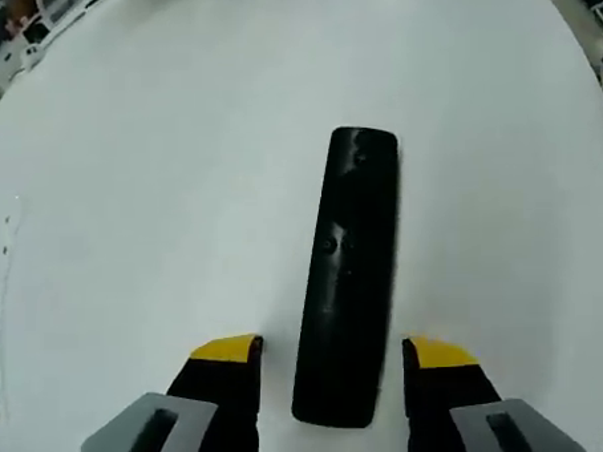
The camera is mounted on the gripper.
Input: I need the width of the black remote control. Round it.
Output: Approx. 0.04 meters.
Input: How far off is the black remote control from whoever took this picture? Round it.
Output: Approx. 0.13 meters.
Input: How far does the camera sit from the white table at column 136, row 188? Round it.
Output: Approx. 0.16 meters.
